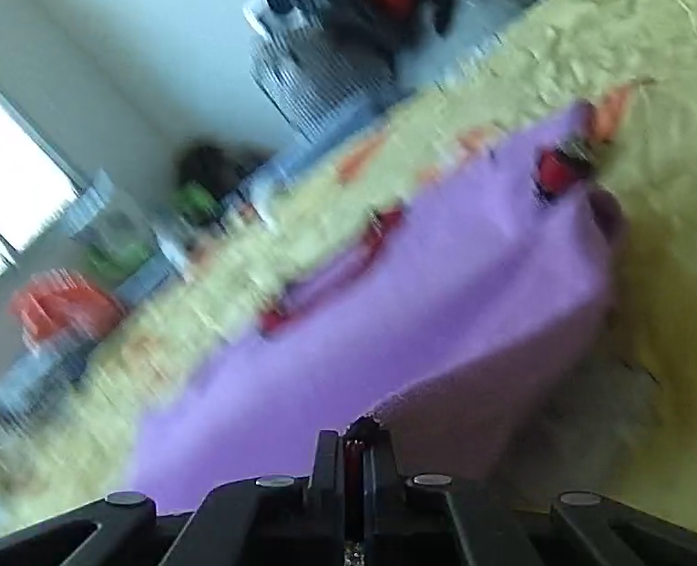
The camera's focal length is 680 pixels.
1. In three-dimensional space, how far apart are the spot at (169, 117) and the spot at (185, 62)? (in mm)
343 mm.
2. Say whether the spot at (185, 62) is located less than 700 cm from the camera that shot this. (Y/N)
Y.
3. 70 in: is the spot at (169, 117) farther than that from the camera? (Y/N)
Y.
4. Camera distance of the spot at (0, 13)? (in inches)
120.3 in.
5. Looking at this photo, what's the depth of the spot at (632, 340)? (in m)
0.235 m.
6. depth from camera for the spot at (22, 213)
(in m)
2.760 m.
